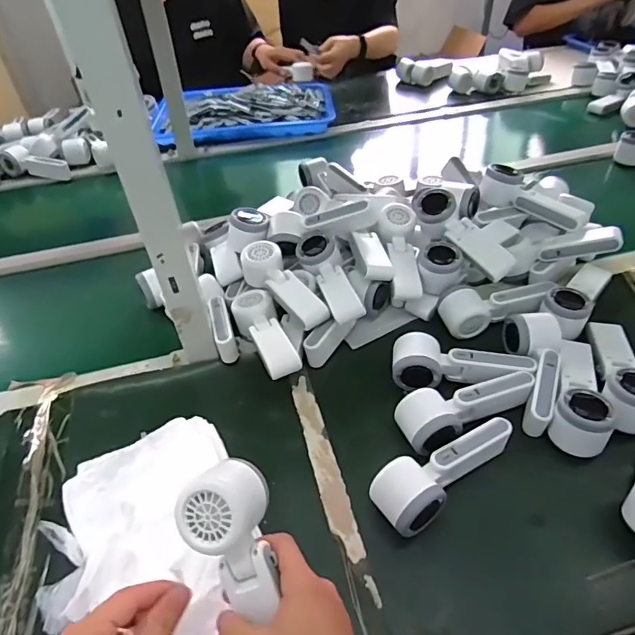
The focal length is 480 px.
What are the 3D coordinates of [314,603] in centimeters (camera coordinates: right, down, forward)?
(-0.2, 19.8, 33.1)

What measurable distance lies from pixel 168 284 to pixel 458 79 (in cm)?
113.7

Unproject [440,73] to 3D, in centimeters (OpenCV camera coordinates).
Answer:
(35.7, -70.6, 138.5)

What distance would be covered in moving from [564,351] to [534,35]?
1552 mm

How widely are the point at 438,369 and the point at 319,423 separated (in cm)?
15.7

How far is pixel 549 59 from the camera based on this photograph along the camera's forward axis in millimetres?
1401

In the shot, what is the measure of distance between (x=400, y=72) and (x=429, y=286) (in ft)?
3.327

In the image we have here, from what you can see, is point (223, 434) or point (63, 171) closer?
point (223, 434)

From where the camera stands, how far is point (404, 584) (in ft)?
1.446

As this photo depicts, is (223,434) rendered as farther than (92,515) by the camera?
Yes

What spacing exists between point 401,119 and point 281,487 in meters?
1.068

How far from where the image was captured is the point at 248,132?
117.9 centimetres

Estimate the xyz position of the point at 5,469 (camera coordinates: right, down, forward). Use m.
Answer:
(-0.359, 0.175, 0.551)

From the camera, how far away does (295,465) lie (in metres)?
0.534

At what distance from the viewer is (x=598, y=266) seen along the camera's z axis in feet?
2.409

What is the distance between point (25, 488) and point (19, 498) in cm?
1.2

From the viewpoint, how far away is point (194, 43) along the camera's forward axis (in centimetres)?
150.7

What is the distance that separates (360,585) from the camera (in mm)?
440

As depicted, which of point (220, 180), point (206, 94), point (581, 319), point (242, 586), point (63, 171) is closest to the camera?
point (242, 586)

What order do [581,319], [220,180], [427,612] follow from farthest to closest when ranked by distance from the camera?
1. [220,180]
2. [581,319]
3. [427,612]

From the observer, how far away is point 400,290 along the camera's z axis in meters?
0.651

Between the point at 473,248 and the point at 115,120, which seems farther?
the point at 473,248

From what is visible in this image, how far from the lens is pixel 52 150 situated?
1.094 meters
